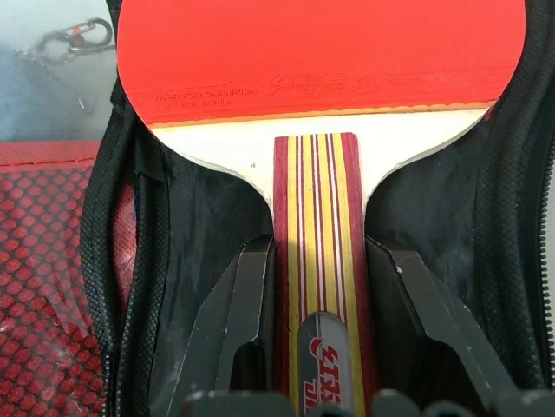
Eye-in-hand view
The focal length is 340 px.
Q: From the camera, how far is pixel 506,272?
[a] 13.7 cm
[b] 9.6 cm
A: b
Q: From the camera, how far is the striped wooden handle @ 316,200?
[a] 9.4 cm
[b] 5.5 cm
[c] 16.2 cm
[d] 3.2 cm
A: a
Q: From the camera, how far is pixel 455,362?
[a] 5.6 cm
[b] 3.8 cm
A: a
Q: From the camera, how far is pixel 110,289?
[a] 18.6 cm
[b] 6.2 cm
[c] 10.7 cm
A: c
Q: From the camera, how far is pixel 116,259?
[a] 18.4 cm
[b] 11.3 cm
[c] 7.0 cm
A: b
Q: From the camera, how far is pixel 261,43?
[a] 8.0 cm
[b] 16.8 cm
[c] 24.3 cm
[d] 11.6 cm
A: d
